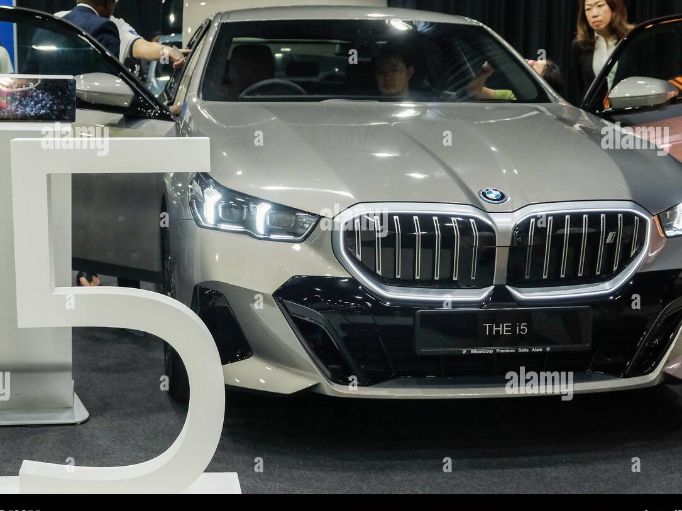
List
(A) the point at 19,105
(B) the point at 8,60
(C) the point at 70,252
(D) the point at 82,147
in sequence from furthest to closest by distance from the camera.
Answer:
(B) the point at 8,60 → (C) the point at 70,252 → (A) the point at 19,105 → (D) the point at 82,147

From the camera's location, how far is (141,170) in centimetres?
181

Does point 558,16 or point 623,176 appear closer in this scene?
point 623,176

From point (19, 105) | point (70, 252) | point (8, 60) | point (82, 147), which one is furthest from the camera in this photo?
point (8, 60)

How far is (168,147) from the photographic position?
179cm

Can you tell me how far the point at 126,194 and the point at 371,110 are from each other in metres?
0.82

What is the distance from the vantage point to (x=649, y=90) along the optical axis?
10.7ft

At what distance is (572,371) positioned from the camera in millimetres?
2512

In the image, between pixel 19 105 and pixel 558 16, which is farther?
pixel 558 16

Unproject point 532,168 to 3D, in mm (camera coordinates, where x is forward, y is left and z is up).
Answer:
(2586, -493, 224)

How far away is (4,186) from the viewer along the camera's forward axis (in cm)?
286

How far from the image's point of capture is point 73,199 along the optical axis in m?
3.35

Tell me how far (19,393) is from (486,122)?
5.14 ft

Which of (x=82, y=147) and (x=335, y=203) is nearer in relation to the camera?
(x=82, y=147)

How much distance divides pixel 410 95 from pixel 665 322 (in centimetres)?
122

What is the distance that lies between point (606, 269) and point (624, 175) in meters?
0.27

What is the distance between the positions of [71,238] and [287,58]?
107 inches

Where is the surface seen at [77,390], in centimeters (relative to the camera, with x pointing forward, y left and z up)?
(321, 84, -43)

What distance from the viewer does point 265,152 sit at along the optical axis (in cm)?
261

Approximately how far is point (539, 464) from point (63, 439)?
4.20 ft

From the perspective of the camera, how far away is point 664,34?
302 inches

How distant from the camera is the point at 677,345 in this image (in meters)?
2.59

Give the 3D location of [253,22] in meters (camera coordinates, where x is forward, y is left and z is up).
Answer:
(3.53, 0.31, 0.82)
